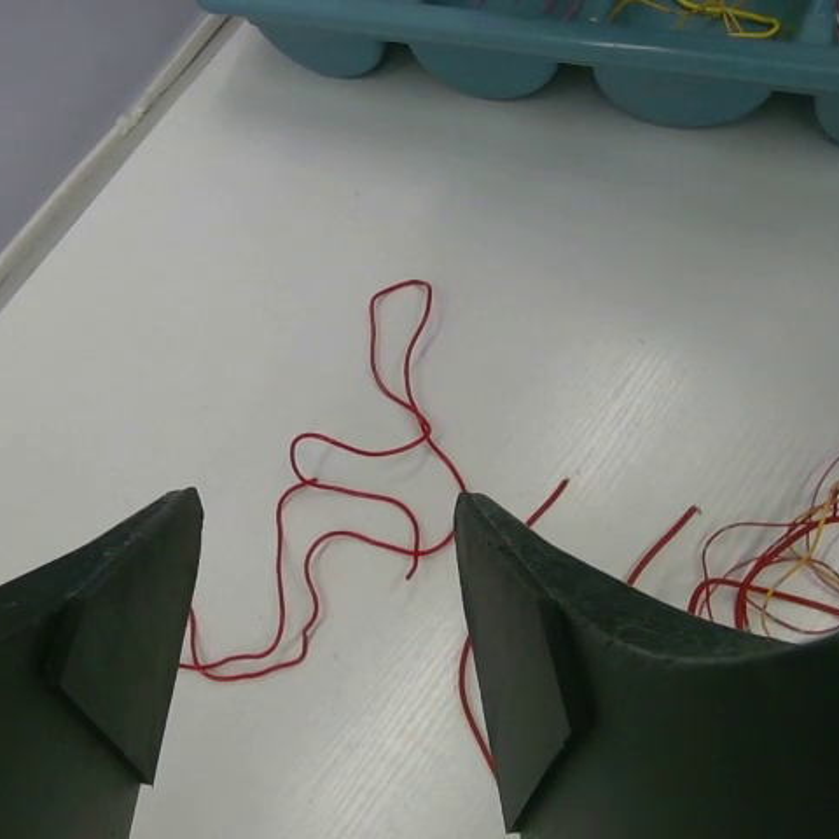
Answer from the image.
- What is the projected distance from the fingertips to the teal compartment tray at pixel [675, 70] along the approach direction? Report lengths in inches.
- about 11.1 in
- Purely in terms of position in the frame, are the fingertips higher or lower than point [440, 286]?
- lower
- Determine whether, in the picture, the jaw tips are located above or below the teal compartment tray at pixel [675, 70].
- below
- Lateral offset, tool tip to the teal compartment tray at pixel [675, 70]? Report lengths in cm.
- right: 17.3 cm
